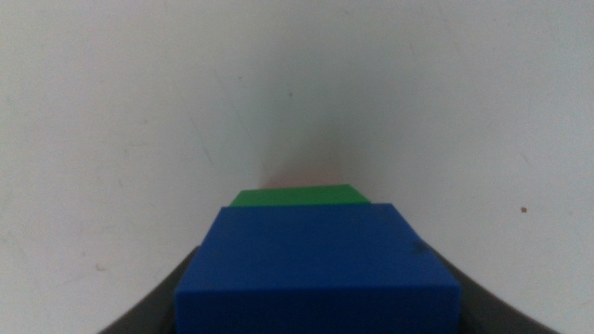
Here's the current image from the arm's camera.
**Question:** Which is farther out, the spot at (22, 59) or the spot at (409, 276)? Use a full sentence.
**Answer:** Measured from the camera, the farther of the spot at (22, 59) and the spot at (409, 276) is the spot at (22, 59).

**Question:** How far away does the blue cube seen at (316, 270) sit from the point where this was shot? I need it in centimeters. Use a full sentence.
**Answer:** In camera coordinates, the blue cube seen at (316, 270) has a depth of 10.4 cm.

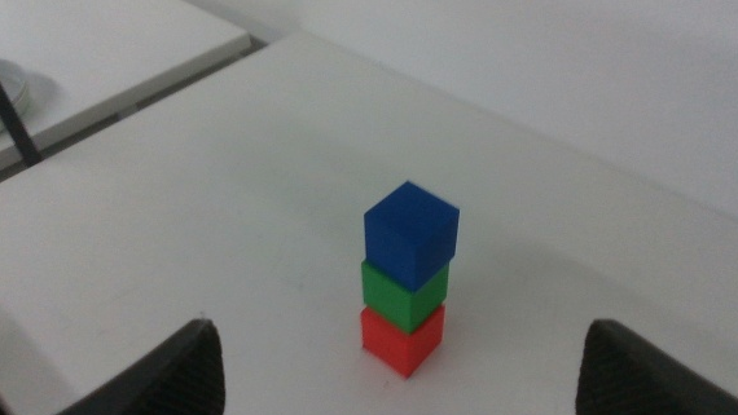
**Question:** Which is farther out, the spot at (462, 363) or the spot at (251, 9)? Use a full sentence.
**Answer:** Measured from the camera, the farther of the spot at (462, 363) and the spot at (251, 9) is the spot at (251, 9).

**Question:** How far away does the spot at (34, 256) sit from the point where this was shot? I need it in centimeters. Use a full sentence.
**Answer:** In camera coordinates, the spot at (34, 256) has a depth of 60.4 cm.

